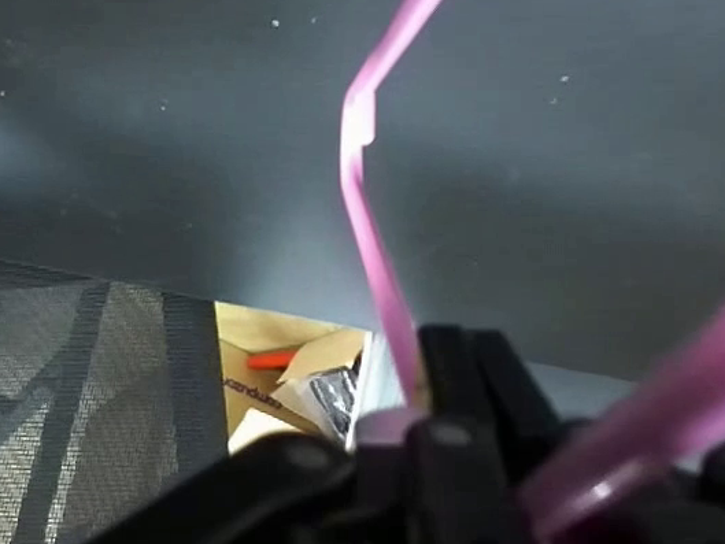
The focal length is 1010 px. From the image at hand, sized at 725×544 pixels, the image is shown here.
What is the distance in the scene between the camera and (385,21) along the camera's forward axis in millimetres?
408

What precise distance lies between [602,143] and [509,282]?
0.12 metres

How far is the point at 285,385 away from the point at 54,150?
170.6 cm

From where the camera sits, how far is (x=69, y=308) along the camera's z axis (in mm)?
710

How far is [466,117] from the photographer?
1.475 ft

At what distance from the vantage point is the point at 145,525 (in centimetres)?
10.5

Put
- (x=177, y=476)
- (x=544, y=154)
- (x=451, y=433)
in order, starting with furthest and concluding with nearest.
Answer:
(x=177, y=476), (x=544, y=154), (x=451, y=433)

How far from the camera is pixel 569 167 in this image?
471mm

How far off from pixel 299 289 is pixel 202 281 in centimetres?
5.6

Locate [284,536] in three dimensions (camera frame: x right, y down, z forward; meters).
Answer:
(-0.009, 0.030, 0.111)

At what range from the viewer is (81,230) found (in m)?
0.54

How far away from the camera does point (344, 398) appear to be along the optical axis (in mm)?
2003

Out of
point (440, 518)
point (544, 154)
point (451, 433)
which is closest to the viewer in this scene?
point (440, 518)

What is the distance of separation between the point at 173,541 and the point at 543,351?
20.20 inches

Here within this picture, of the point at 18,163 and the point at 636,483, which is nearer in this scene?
the point at 636,483

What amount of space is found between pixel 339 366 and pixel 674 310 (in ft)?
5.02

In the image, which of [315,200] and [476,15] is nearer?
[476,15]

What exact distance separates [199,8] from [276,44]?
35 mm

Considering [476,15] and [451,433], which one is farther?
[476,15]

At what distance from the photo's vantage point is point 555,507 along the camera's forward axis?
0.12 metres

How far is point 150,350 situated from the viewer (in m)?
0.71

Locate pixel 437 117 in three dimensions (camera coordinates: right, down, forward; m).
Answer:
(0.033, -0.069, 0.451)

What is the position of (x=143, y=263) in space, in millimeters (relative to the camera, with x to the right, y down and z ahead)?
(-124, -5, 560)
